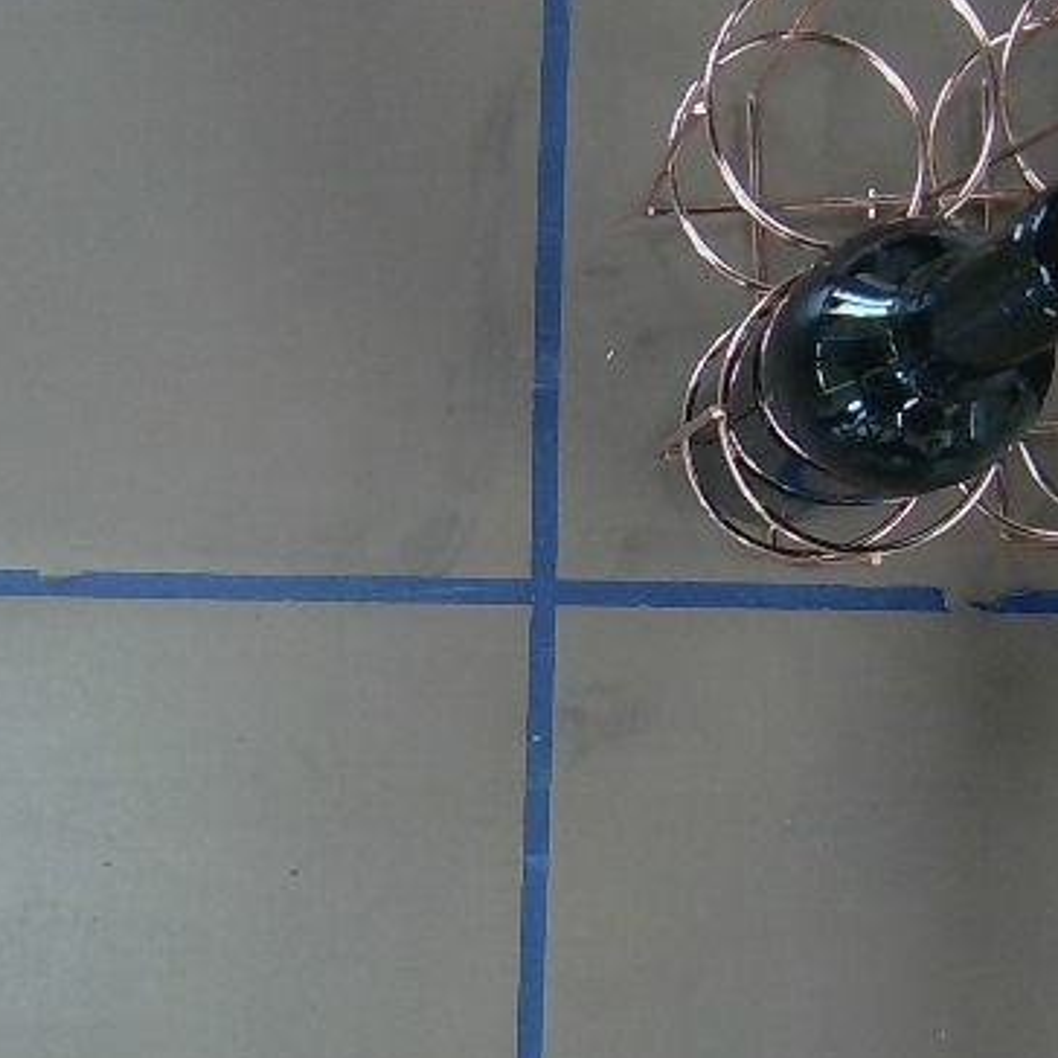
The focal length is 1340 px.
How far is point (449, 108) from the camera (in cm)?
49.6
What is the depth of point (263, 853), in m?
0.516
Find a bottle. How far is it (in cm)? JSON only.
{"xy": [908, 353], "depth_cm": 32.2}
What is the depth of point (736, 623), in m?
0.513
